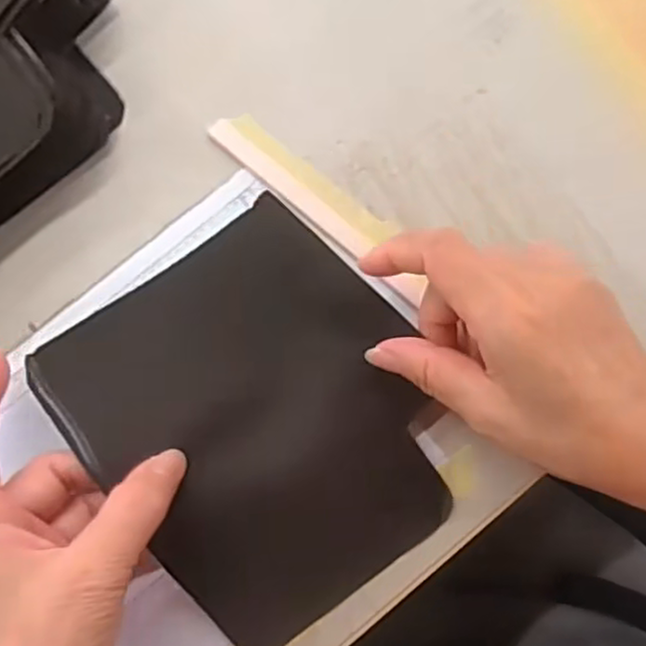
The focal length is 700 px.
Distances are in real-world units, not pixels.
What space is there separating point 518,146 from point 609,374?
0.136 metres

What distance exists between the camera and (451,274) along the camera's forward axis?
262 millimetres

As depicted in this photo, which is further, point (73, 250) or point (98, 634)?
point (73, 250)

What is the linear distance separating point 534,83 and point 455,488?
201mm

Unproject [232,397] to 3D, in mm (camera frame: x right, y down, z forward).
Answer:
(-38, 34, 325)

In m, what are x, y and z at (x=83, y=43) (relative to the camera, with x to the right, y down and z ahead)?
(-0.107, -0.129, 0.359)

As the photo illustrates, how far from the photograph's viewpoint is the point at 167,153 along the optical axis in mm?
353

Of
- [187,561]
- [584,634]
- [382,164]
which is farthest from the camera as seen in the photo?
[584,634]

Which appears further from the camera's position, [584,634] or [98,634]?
[584,634]

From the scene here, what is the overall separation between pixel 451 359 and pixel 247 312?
0.100 metres

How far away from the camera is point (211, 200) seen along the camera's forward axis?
34.8 cm

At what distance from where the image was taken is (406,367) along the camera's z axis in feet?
0.979

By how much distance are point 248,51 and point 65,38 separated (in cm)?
8.1

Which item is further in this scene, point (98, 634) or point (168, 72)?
point (168, 72)

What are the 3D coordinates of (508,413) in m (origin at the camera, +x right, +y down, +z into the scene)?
(0.074, 0.036, 0.265)

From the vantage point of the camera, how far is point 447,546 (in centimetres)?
31.5

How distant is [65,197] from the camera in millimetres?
352

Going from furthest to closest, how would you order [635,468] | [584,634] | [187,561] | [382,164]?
[584,634] > [382,164] > [187,561] > [635,468]

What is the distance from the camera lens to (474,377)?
27.9cm

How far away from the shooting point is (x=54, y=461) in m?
0.313

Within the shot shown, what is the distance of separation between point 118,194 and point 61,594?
0.594 ft

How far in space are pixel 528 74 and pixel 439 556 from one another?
0.236 meters

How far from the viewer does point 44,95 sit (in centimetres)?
33.0
